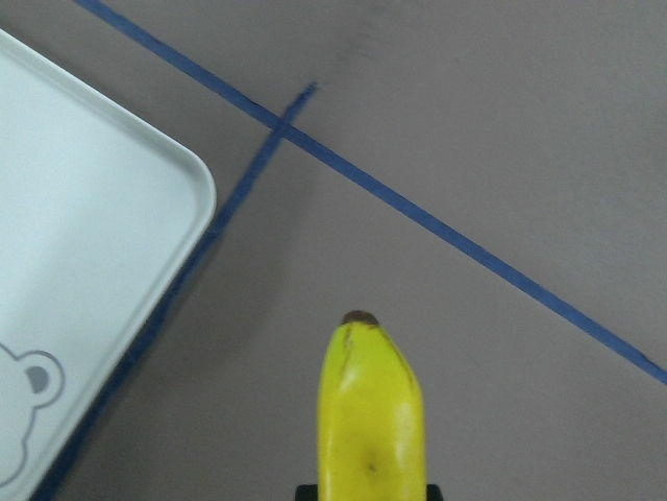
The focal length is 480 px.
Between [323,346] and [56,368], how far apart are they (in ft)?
0.549

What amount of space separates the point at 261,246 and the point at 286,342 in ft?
0.213

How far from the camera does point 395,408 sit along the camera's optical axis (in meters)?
0.139

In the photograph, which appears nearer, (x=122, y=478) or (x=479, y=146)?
(x=122, y=478)

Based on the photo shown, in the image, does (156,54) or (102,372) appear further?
(156,54)

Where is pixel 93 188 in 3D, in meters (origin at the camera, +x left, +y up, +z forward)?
(0.155, 0.042, 0.313)

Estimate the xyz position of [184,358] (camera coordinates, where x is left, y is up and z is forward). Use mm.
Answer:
(96, -67, 311)

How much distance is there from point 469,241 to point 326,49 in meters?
0.165

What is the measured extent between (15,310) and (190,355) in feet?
0.368

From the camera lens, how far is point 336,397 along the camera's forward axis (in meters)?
0.143

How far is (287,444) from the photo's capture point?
311 mm

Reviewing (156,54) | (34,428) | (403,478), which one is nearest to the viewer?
(403,478)

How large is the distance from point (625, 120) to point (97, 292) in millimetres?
382

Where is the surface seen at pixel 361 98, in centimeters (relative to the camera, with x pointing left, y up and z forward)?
(-1.9, 10.6, 33.4)

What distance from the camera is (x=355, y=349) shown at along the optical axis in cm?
14.7

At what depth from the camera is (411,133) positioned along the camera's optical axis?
1.098 ft

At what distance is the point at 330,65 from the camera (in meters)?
0.334

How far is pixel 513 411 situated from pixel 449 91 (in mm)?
223

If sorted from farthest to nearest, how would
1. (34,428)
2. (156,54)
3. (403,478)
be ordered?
(156,54)
(34,428)
(403,478)

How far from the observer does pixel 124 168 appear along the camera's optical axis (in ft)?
1.035

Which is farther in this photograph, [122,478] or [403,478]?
[122,478]

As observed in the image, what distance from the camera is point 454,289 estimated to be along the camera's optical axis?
0.328 metres

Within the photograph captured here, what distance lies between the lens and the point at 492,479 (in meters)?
0.319
